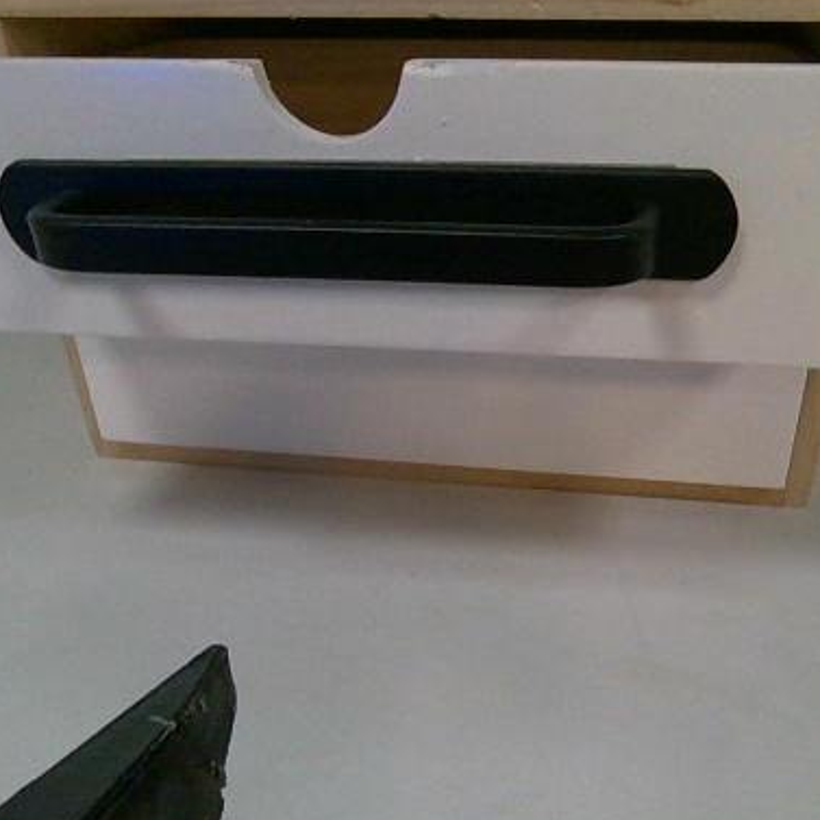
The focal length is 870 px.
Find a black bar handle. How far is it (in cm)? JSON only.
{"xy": [379, 222], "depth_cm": 22.3}
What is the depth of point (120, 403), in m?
0.42
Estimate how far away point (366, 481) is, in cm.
42.2
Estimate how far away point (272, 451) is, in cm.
42.8
